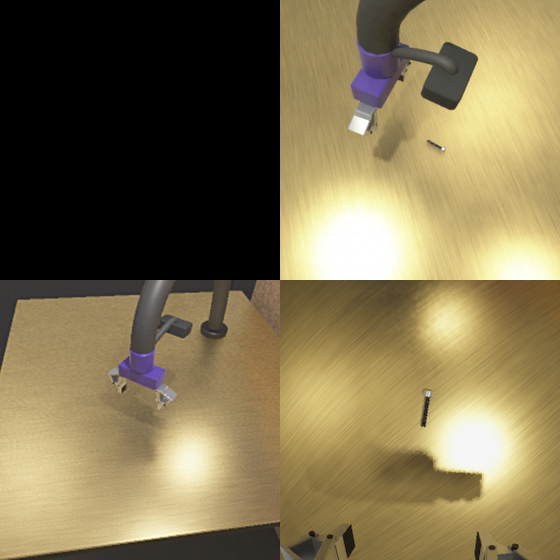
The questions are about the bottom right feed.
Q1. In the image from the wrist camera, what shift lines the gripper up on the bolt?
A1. Needs 0.007 m right and 0.095 m up to point at the bolt.

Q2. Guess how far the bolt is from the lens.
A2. Maybe 0.191 m.

